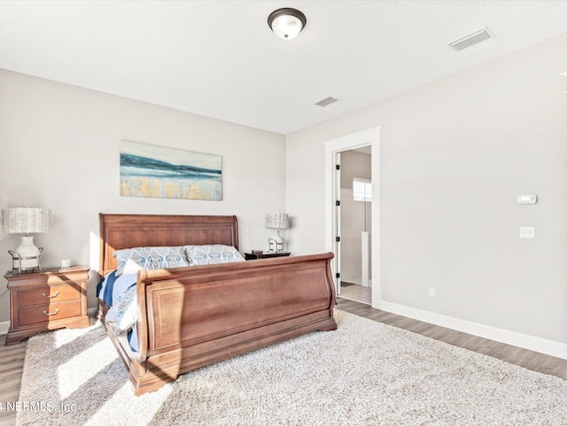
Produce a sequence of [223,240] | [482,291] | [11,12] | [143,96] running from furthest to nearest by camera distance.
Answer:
[223,240] → [143,96] → [482,291] → [11,12]

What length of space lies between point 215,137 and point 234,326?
334 centimetres

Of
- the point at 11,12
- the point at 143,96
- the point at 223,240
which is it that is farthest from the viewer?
the point at 223,240

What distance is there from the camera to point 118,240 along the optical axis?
409cm

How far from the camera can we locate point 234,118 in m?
5.13

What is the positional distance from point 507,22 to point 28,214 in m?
4.76

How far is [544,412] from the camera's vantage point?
2008 mm

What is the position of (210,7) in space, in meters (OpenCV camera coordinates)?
(-0.57, -1.60, 2.50)

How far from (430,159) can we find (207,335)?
3.15 meters

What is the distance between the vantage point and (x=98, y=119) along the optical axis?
4096mm

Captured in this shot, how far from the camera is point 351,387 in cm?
229

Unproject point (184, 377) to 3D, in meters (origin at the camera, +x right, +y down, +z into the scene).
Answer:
(-0.74, 1.23, 2.41)

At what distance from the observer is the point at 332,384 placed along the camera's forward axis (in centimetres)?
233

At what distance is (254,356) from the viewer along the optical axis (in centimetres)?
278

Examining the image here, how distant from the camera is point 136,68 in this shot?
3482 millimetres

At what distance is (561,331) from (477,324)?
0.70m

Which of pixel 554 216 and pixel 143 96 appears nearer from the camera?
pixel 554 216

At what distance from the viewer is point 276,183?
590 centimetres

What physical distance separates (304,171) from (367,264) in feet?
6.97

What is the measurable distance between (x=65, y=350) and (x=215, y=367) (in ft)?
4.77

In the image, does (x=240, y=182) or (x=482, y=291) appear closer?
(x=482, y=291)

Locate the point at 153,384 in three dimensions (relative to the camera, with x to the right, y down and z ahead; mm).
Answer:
(-903, 1194, 2243)

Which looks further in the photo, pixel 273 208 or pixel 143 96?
pixel 273 208
